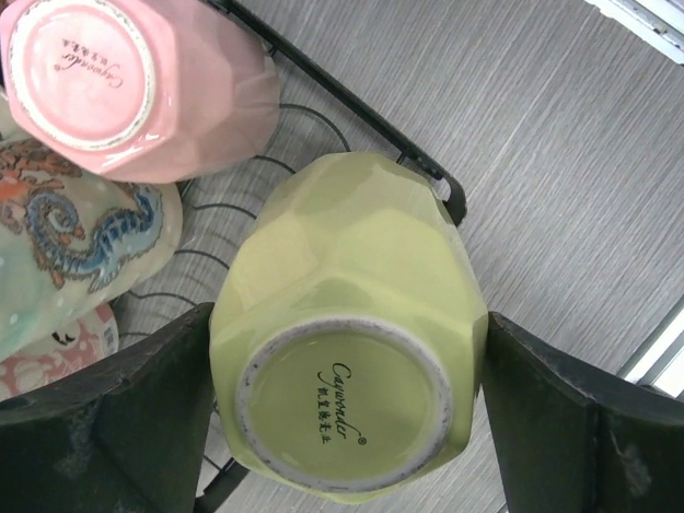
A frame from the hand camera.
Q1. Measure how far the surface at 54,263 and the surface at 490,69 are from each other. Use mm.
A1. 239 mm

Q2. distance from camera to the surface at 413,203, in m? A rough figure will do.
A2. 0.14 m

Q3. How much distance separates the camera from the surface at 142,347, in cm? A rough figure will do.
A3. 11 cm

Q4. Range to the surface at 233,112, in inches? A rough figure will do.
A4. 7 in

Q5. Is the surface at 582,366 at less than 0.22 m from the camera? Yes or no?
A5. yes

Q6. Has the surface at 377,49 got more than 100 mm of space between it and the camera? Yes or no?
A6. yes

